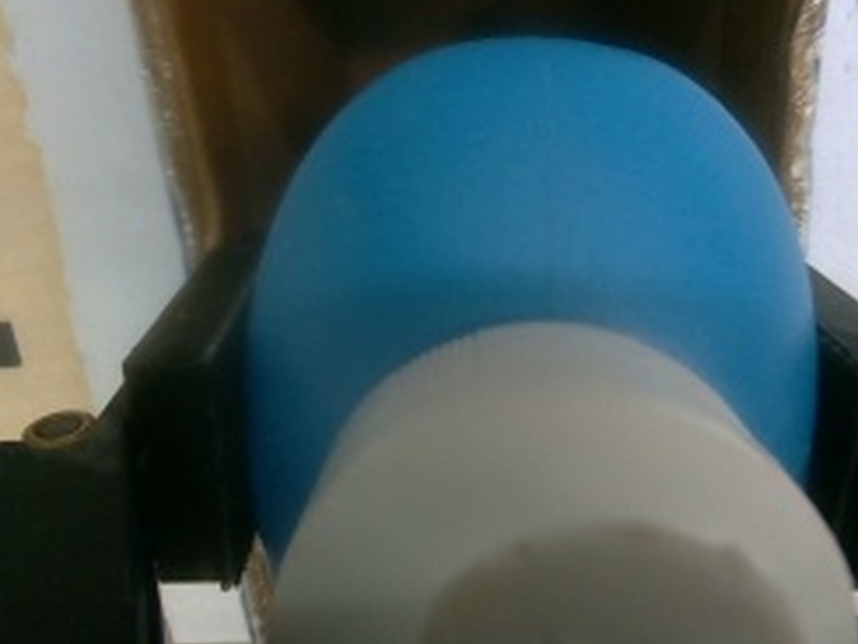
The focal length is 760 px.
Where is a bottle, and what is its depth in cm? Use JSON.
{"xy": [597, 484], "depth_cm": 5.0}
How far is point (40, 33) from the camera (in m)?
0.287
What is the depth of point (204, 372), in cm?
7.3
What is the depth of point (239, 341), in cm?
8.1
